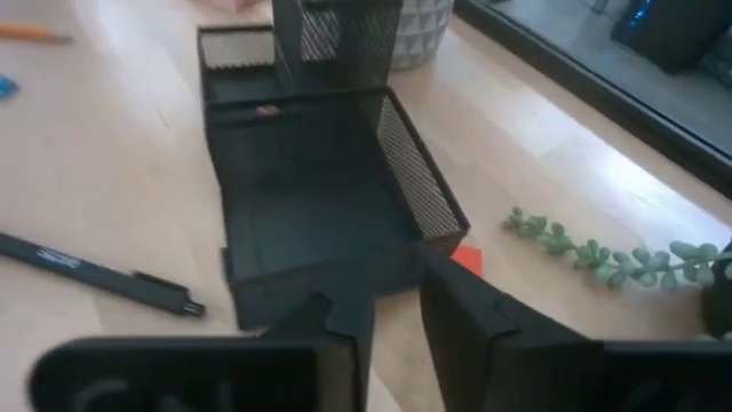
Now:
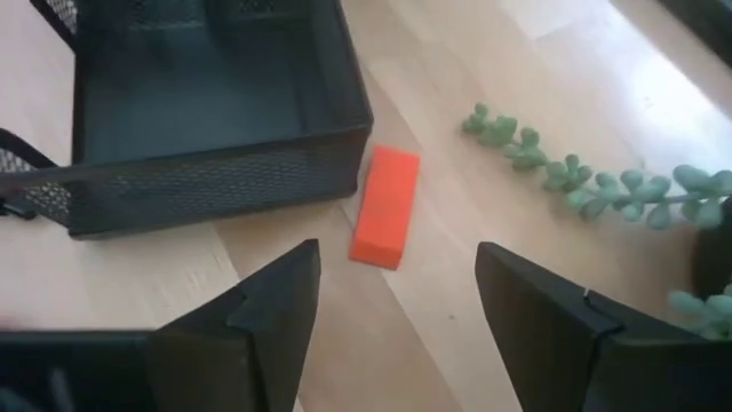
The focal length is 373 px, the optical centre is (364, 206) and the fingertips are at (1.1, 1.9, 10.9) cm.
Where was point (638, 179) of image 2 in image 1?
[646, 253]
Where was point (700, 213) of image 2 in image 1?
[698, 275]
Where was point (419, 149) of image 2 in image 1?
[477, 243]
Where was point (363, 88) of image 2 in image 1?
[458, 205]
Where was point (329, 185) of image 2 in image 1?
[421, 277]
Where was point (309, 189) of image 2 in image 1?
[411, 280]
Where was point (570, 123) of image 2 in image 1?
[581, 216]
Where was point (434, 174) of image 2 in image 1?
[492, 262]
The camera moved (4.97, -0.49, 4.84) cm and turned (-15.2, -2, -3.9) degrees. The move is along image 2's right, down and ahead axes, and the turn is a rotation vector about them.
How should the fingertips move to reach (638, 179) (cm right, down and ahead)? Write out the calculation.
Same point in image 1: (646, 253)
Lens distortion: small
With the camera's turn undone = (646, 253) rotated by (15.2, 2, 3.9) degrees = (665, 174)
Shift in x = 665 − 638 = 27 px
Pixels from centre = 665 − 364 = 301 px
Depth = (focal length × move right − pixels from centre × move ahead) ÷ shift = (373 × 4.97 − 301 × 4.84) ÷ 27 = (1853.81 − 1456.84) ÷ 27 = 396.97 ÷ 27 = 14.7 cm
Right of the camera = (x − centre x) × depth ÷ focal length = (638 − 364) × 14.7 ÷ 373 = 10.8 cm
Down from the camera = (y − centre y) × depth ÷ focal length = (179 − 206) × 14.7 ÷ 373 = -1.1 cm
From the fingertips = (right, down, depth) − fingertips = (10.8, -1.1, 14.7) − (1.1, 1.9, 10.9) = (9.7, -3.0, 3.8) cm
Would the fingertips close on that exact spot? no
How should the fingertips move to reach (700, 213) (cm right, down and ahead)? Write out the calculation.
Same point in image 1: (698, 275)
Lens distortion: small, but the point shifts too little to triangulate reliably
Depth ≈ 13.5 cm
Right of the camera = (x − centre x) × depth ÷ focal length = (700 − 364) × 13.5 ÷ 373 = 12.2 cm
Down from the camera = (y − centre y) × depth ÷ focal length = (213 − 206) × 13.5 ÷ 373 = 0.3 cm
From the fingertips = (right, down, depth) − fingertips = (12.2, 0.3, 13.5) − (1.1, 1.9, 10.9) = (11.1, -1.6, 2.6) cm
Would the fingertips close on that exact spot? no
